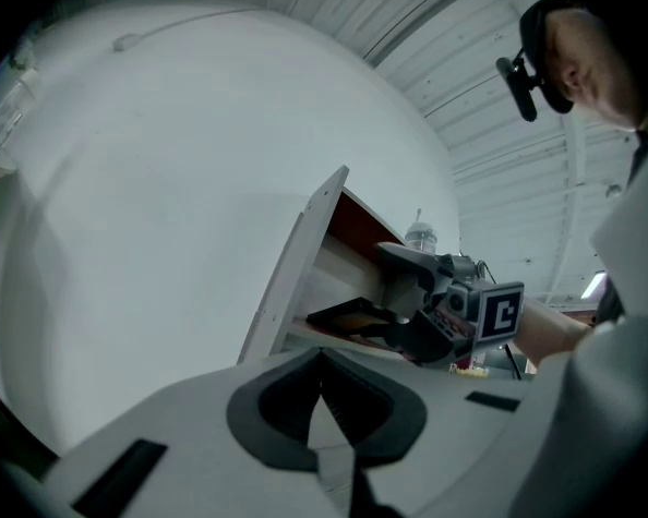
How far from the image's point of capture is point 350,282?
0.401 meters

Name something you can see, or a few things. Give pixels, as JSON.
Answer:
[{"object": "white wall", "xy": [164, 203]}]

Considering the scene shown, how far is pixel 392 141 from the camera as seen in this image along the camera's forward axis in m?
0.635

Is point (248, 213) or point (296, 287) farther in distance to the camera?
point (248, 213)

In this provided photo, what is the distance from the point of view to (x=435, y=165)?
0.910m

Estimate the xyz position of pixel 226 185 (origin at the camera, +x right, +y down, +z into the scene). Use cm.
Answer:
(-19.0, -14.6, 27.9)

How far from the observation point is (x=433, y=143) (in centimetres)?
102.4

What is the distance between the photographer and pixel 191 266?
234 millimetres

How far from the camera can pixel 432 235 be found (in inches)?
16.29

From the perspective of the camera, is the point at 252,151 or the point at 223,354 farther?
the point at 252,151

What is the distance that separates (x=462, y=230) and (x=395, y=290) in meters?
2.607

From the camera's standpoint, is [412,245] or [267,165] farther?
[412,245]

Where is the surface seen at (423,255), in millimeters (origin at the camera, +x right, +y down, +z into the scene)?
(121, -5, 184)

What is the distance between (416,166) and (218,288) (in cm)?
95.0

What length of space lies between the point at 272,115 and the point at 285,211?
11.33 inches

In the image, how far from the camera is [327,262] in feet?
1.226

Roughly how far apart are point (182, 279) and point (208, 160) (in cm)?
24.0

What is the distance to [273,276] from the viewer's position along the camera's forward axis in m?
0.299
